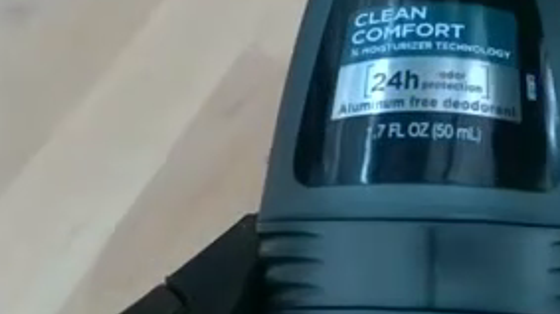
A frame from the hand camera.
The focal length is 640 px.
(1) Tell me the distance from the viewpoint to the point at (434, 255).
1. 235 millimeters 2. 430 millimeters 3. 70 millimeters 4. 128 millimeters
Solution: 3
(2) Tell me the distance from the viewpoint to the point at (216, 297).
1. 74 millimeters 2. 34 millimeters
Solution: 1
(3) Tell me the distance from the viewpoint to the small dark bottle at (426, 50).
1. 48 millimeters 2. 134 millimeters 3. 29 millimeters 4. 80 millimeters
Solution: 4
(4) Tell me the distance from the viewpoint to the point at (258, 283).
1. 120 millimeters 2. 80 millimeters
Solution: 2
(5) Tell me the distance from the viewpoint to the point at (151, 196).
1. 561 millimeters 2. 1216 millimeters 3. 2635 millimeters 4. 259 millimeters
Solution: 4
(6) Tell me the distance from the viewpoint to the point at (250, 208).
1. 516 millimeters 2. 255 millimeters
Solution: 2
